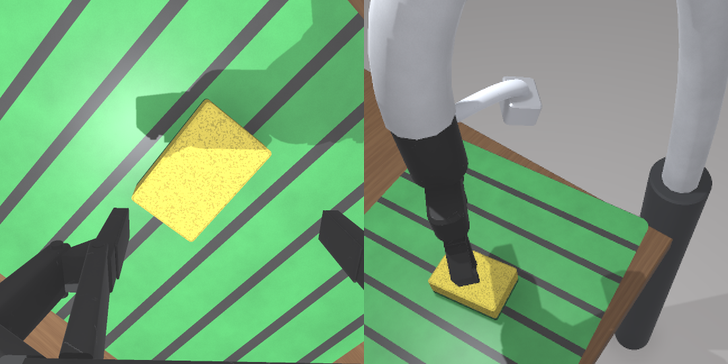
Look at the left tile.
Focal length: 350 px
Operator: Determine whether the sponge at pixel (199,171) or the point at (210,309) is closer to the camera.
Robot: The sponge at pixel (199,171) sits closer.
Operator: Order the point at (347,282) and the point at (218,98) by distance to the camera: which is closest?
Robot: The point at (218,98) is closer to the camera.
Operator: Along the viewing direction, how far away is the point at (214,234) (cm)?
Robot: 31.5 centimeters from the camera.
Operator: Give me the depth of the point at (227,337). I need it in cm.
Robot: Around 35.1 centimeters.
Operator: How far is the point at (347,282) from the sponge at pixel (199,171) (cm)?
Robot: Best guess: 18.7 centimeters.
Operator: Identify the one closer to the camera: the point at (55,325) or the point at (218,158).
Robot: The point at (218,158) is closest.
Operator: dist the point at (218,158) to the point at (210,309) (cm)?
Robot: Best guess: 16.4 centimeters.
